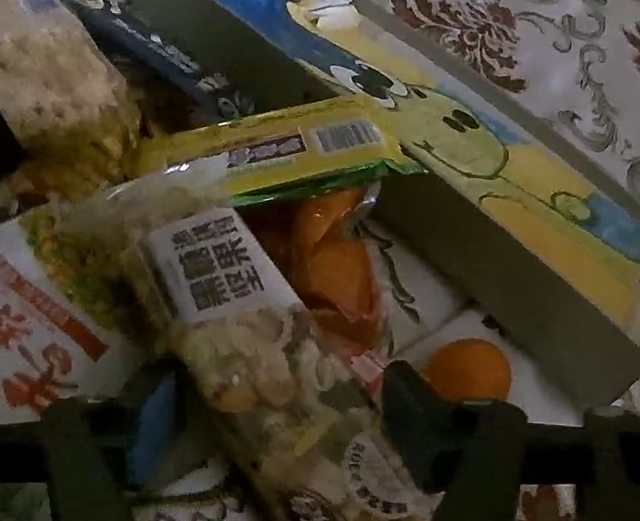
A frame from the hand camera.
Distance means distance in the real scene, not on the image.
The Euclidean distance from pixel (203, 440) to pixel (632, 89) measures 64.2 cm.
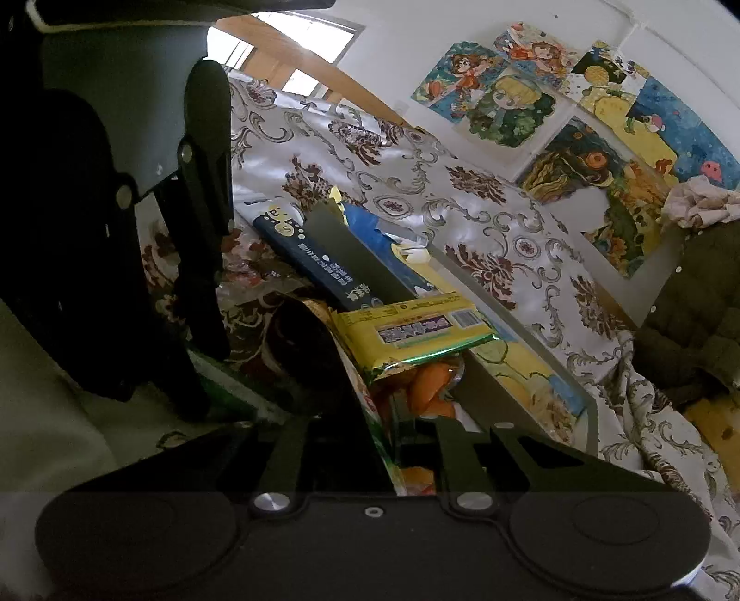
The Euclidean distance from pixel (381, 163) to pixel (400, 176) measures 5.0 cm.
